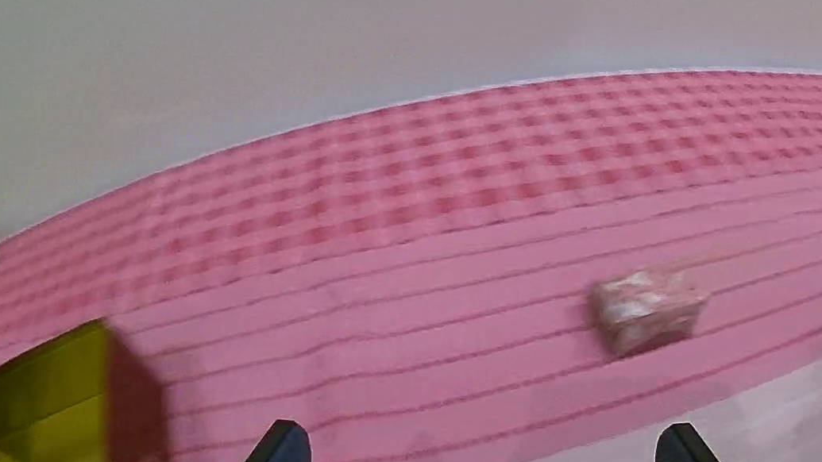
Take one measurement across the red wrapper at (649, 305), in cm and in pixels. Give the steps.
Actual span ≈ 3.3 cm
Opposite edges: (638, 271), (661, 344)
Span in pixels = √((661 − 638)² + (344 − 271)²) = 77 px
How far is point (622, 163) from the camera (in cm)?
27.9
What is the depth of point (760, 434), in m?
0.16
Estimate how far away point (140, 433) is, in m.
0.16
